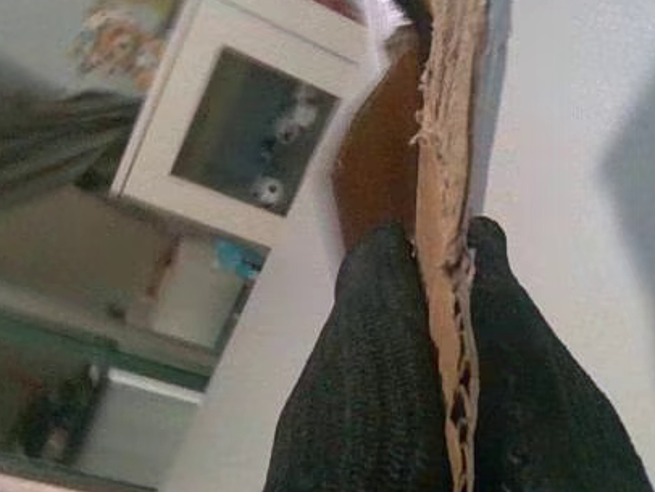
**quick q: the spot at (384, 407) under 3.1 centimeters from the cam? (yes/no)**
No.

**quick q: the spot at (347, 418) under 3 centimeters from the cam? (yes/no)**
No.

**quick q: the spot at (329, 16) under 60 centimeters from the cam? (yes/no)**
No.

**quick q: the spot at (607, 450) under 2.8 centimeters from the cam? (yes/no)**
No.

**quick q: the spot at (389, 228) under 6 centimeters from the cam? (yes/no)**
No.

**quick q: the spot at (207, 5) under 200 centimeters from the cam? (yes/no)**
Yes.

